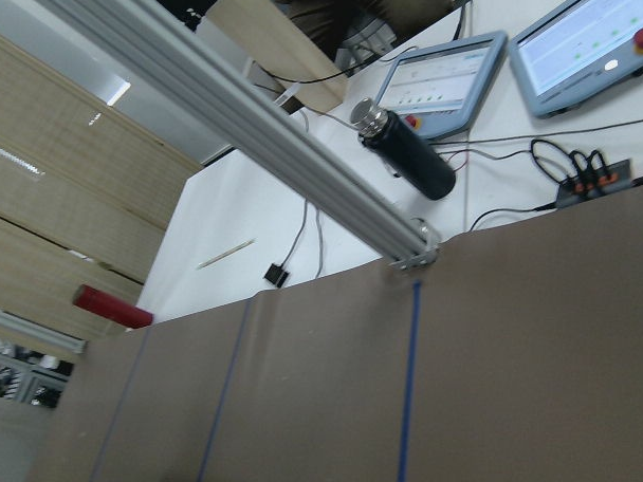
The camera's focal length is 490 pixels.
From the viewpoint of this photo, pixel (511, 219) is 28.8 inches away.
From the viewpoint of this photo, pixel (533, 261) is 22.2 inches away.
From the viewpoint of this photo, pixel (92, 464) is 45.3 inches away.
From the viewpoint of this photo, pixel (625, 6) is 28.8 inches away.
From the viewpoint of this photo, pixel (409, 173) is 32.7 inches away.
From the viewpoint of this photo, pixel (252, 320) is 36.9 inches away.
